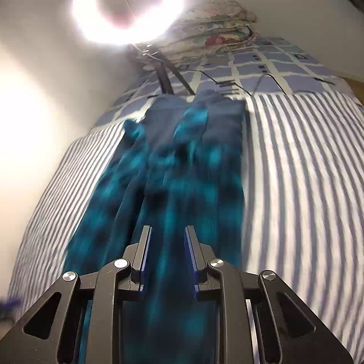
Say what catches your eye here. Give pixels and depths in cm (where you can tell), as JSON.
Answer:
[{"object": "ring light", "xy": [127, 17]}, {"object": "jacket", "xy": [172, 182], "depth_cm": 23.1}, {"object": "tripod", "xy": [163, 75], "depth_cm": 38.4}]

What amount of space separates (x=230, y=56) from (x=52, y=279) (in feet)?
3.169

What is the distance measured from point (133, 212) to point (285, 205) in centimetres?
20.9

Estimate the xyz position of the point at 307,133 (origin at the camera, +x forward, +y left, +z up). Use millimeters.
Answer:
(250, -233, 89)

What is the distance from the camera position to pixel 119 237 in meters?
0.216

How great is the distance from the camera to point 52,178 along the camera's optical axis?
462 mm

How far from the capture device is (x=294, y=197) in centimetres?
20.1

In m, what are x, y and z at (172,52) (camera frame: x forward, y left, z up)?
(0.736, 0.032, 0.690)

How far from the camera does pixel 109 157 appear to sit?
1.304ft

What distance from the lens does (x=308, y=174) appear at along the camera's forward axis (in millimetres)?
211

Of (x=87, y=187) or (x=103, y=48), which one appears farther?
(x=103, y=48)

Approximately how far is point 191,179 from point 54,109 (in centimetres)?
62.7

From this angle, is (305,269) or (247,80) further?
(247,80)

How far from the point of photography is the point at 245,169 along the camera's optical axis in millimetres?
252

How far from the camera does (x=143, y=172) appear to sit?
26.5 centimetres

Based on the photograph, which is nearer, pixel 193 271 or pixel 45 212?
pixel 193 271

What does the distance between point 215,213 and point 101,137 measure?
0.432m

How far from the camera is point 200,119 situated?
10.87 inches
